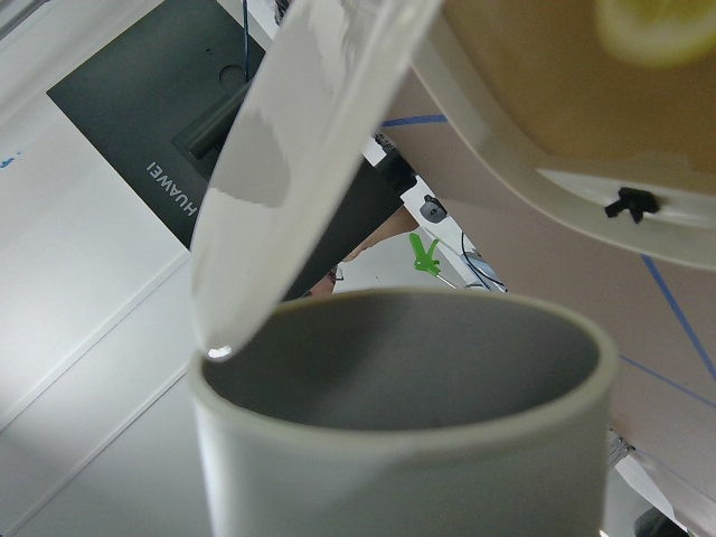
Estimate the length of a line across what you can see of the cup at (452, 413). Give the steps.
True span ≈ 7.2 cm
Edge pixels: (197, 413), (606, 413)
Span in pixels = 606 - 197 = 409 px
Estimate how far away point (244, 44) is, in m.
0.88
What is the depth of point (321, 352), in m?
0.14
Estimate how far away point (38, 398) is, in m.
2.57
